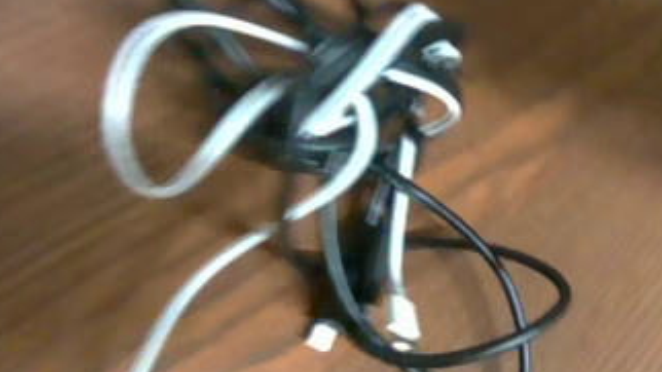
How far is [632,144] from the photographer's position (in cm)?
31.8

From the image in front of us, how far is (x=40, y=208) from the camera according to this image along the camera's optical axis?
23.6 centimetres

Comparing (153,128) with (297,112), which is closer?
(297,112)

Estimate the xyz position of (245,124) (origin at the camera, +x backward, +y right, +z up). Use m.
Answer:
(-0.206, -0.024, 0.018)

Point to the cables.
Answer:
(321, 93)

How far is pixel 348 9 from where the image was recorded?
297 mm

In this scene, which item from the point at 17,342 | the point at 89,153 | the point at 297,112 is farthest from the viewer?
the point at 89,153

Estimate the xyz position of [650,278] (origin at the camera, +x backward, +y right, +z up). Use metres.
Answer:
(-0.292, 0.149, -0.043)

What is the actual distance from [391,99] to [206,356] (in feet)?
0.346

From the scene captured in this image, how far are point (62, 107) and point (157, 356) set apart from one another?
92 mm

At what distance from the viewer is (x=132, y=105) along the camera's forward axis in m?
0.256

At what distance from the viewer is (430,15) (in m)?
0.198

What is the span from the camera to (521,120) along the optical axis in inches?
11.92

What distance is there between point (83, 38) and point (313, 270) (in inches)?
4.65

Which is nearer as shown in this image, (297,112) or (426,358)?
(297,112)

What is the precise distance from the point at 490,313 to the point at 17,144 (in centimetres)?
18.0

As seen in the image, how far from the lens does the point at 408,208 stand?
10.69 inches

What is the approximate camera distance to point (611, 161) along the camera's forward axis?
310mm
